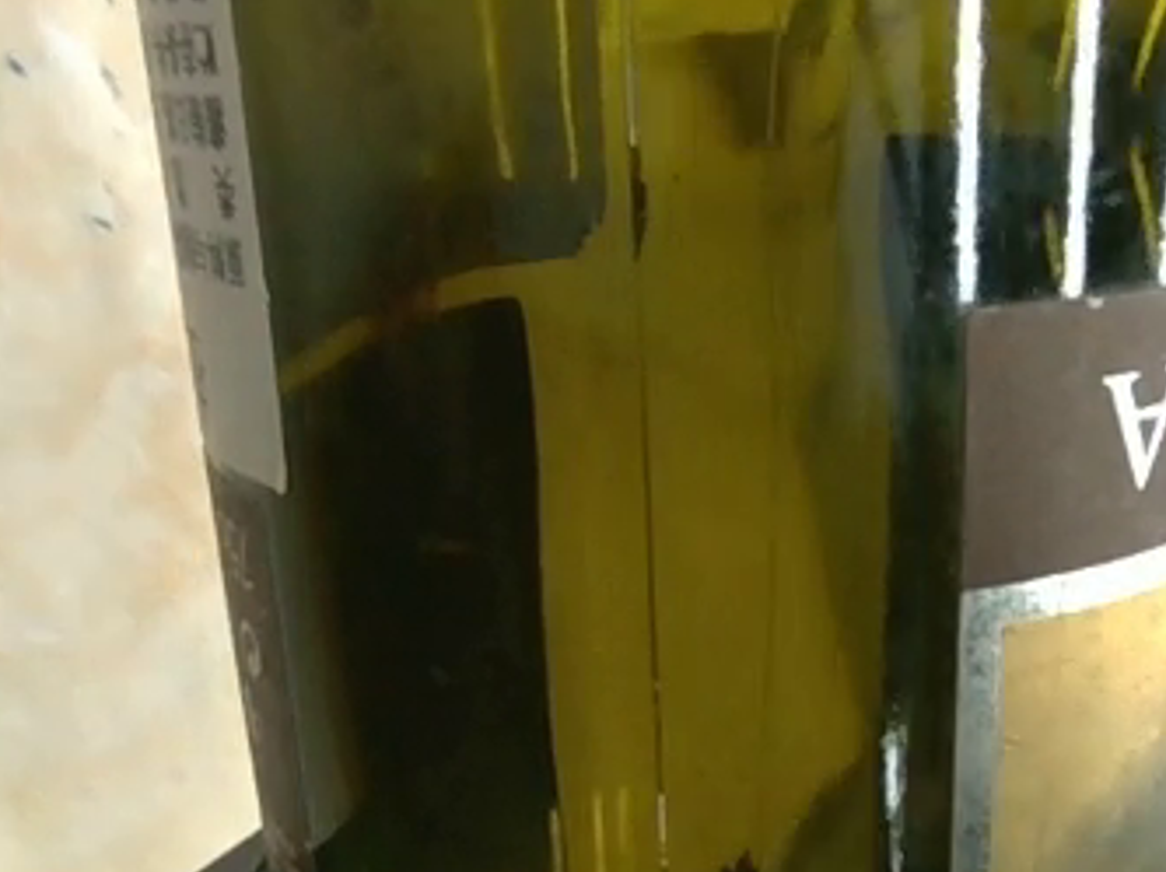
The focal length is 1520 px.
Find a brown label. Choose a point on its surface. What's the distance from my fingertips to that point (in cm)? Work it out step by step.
Where the fingertips would meet: pixel (750, 848), depth ~ 14.9 cm
Brown label: pixel (1111, 379), depth ~ 8.0 cm
Ahead = object depth - fingertip depth = 8.0 - 14.9 = -6.9 cm
Right of the fingertips ~ 1.9 cm
Down from the fingertips ~ -3.4 cm
Total distance = sqrt(ahead**2 + right**2 + down**2) = sqrt((-6.9)**2 + 1.9**2 + (-3.4)**2) = 7.9 cm
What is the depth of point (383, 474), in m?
0.081
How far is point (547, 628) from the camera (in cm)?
8.3
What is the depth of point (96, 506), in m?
0.315
